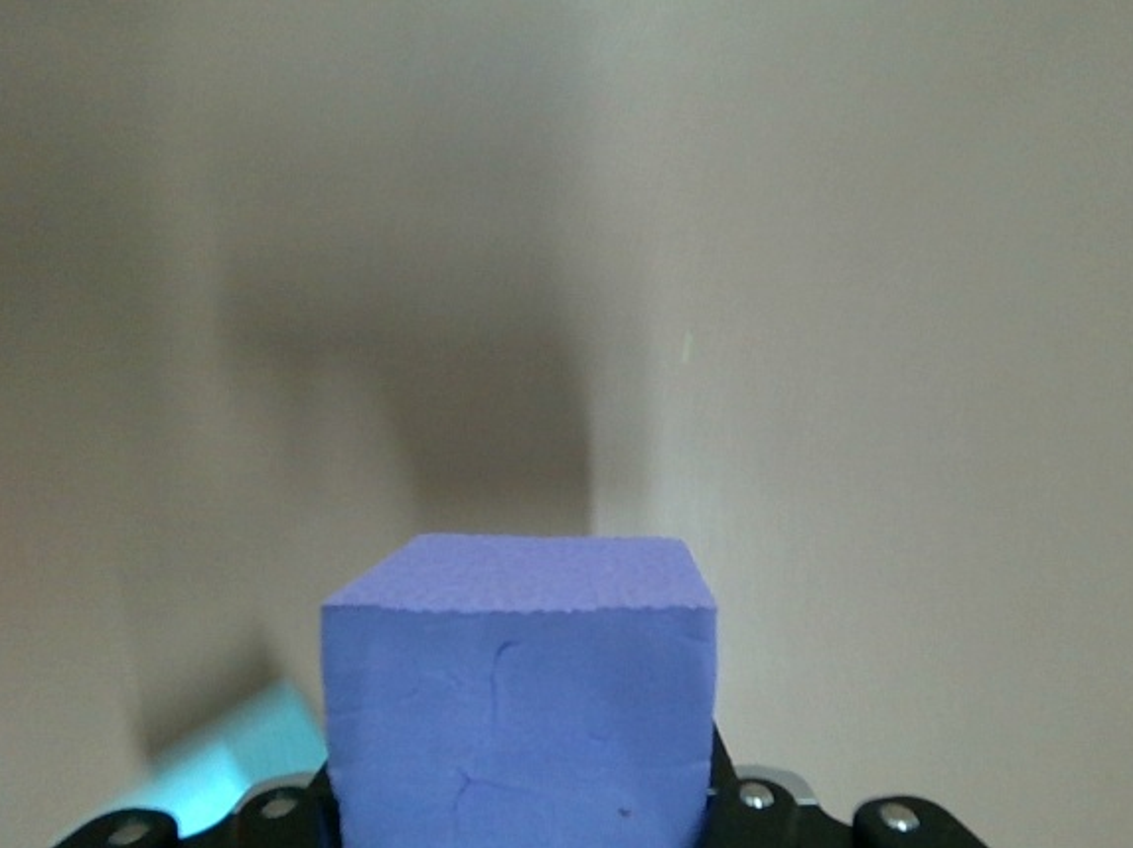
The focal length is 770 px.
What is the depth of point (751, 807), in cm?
11.0
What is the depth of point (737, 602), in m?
0.285
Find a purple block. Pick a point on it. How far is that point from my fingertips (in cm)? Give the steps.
Where the fingertips would meet: pixel (538, 720), depth ≈ 16.4 cm
Purple block: pixel (520, 685), depth ≈ 11.2 cm
Ahead = object depth - fingertip depth = 11.2 - 16.4 = -5.2 cm
Right of the fingertips ≈ 0.1 cm
Down from the fingertips ≈ -2.4 cm
Total distance = √(ahead² + right² + down²) = √((-5.2)² + 0.1² + (-2.4)²) = 5.7 cm
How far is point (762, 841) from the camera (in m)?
0.102
